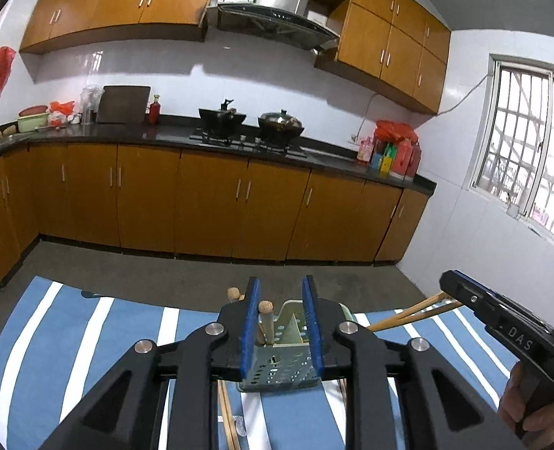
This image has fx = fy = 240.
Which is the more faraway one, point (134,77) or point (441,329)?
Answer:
point (134,77)
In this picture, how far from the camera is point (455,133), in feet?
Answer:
4.8
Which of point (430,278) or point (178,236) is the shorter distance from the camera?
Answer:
point (178,236)
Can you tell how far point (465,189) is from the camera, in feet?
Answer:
4.6
